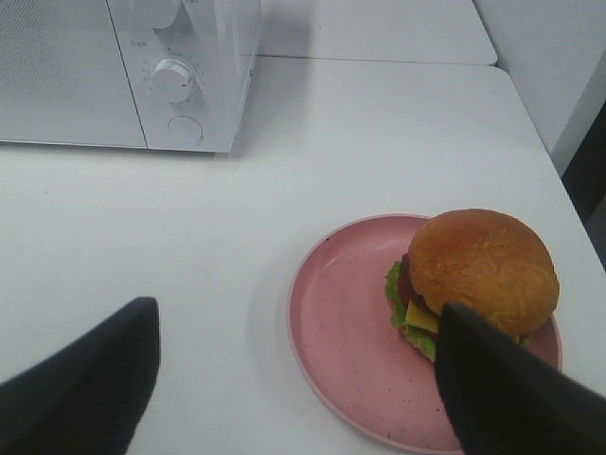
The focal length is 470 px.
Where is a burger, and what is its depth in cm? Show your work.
Position in the image: (484, 269)
Endpoints: (385, 295), (553, 266)
Apparent size = √((553 - 385)² + (295 - 266)²) = 170 px
True size ≈ 12.1 cm
Depth = focal length · true size / apparent size = 470 · 12.1 / 170 = 33.5 cm
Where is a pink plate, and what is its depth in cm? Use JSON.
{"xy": [350, 321], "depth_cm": 37.9}
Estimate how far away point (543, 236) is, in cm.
44.8
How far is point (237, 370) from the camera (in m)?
0.356
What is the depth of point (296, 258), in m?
0.427
